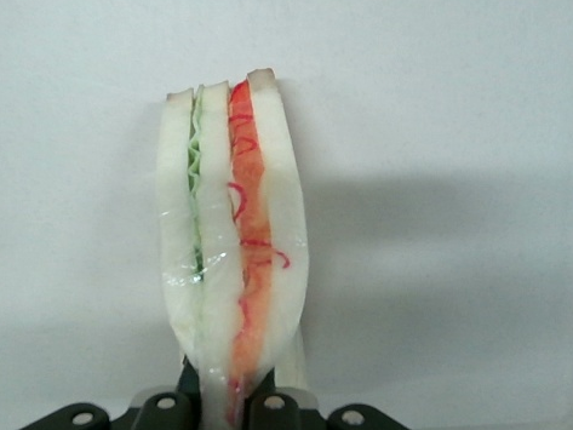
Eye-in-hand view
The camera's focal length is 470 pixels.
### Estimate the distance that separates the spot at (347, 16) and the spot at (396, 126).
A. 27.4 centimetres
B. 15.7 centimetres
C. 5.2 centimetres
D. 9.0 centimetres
C

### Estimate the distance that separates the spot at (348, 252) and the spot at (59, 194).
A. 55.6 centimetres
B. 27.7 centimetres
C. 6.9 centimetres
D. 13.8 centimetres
D

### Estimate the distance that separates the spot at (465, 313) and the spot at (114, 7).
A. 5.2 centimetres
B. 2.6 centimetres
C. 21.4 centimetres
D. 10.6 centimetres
C

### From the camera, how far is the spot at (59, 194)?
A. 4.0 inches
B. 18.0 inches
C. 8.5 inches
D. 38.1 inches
C

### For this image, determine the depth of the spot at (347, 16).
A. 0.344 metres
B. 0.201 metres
B

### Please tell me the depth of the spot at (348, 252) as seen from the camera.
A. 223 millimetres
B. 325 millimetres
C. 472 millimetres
A

